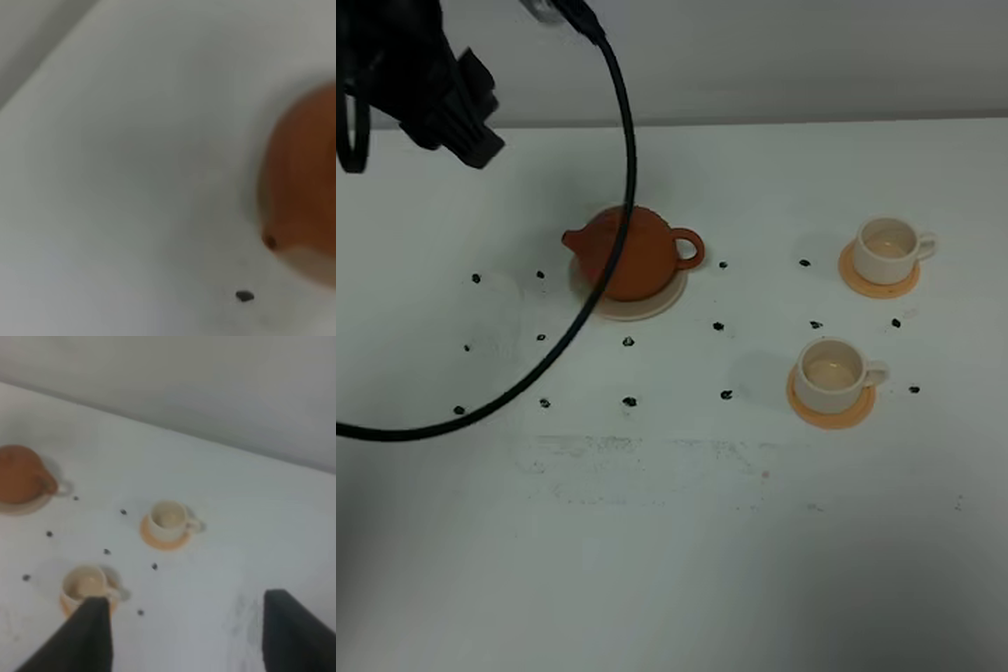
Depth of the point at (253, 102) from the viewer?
44 centimetres
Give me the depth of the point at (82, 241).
45 centimetres
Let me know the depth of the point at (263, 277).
41 centimetres
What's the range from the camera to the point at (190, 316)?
42 centimetres
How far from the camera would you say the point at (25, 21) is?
52 centimetres
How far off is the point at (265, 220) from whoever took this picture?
42 centimetres
